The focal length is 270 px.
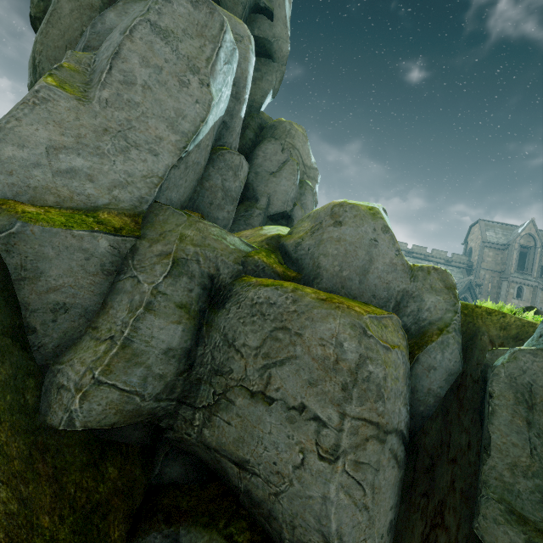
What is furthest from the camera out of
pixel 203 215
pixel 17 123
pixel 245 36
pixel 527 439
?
pixel 245 36

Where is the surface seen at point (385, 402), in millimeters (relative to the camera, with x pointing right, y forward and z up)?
(1973, 4695, -2267)

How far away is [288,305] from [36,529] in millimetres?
5063

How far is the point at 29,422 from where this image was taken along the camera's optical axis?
454 cm

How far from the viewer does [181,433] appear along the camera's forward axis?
5539mm

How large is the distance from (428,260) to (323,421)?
46751mm

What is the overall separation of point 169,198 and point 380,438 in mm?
7790

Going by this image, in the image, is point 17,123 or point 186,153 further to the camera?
point 186,153

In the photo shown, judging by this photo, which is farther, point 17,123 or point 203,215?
point 203,215

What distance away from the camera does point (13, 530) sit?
3701mm

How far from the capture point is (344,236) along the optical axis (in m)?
6.52

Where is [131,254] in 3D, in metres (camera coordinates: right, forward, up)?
(-3.06, 5.92, 0.38)

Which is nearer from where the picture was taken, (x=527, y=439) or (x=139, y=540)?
(x=527, y=439)

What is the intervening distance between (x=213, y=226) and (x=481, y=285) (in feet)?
151

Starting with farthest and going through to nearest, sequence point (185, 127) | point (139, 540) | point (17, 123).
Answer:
1. point (185, 127)
2. point (17, 123)
3. point (139, 540)

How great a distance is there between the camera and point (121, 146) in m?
6.93

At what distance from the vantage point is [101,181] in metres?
6.61

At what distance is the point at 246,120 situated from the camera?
14.6m

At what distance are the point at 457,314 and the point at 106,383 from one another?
7.45 meters

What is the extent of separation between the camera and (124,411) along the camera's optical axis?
4.72 metres

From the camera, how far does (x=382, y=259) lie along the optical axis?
666 centimetres

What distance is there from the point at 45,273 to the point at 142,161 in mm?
3627

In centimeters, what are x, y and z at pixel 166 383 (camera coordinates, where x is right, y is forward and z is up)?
(-203, 525, -218)
